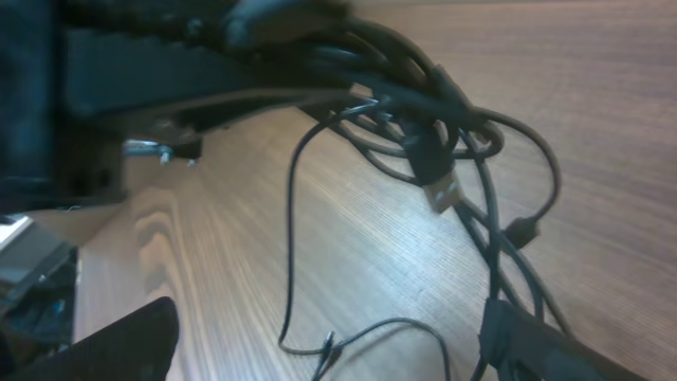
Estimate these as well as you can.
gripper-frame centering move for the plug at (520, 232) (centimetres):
right by 15, down by 7
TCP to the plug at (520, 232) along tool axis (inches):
7
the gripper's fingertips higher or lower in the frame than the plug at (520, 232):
lower
